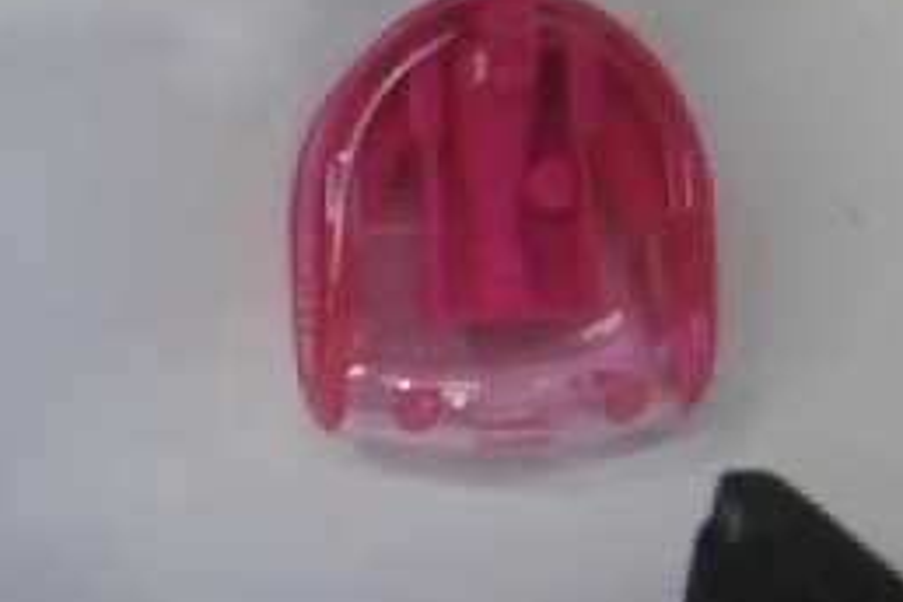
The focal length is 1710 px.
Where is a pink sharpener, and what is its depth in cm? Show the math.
Pixel: (505, 271)
Edge pixels: (295, 222), (712, 222)
Apparent size = 712 - 295 = 417 px
Real size ~ 3.7 cm
Distance = focal length * real size / apparent size = 1710 * 3.7 / 417 = 15.2 cm
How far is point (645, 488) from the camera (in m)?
0.166
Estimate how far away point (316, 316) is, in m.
0.154
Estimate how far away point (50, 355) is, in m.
0.162
